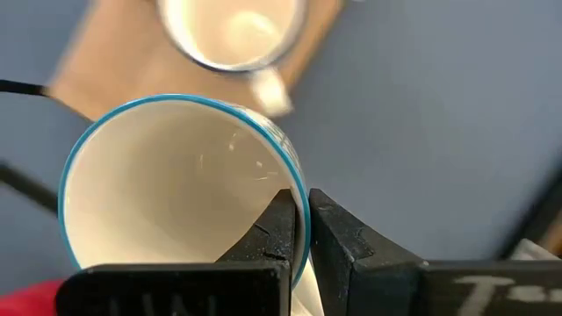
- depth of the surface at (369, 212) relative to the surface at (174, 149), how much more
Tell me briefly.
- It's 19.7 cm deeper.
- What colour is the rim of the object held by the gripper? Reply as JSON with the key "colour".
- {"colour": "blue"}
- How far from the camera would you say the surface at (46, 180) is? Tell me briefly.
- Around 35.1 cm.
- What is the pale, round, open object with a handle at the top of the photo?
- A mug
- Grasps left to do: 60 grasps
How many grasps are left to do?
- 60 grasps
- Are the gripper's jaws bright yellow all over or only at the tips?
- Neither, because the gripper's jaws are black.
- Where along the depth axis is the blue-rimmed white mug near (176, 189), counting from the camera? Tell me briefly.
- About 13.1 cm from the camera.
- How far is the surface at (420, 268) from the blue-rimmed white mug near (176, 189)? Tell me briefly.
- About 11.3 cm apart.
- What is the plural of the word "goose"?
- The plural of "goose" is "geese".
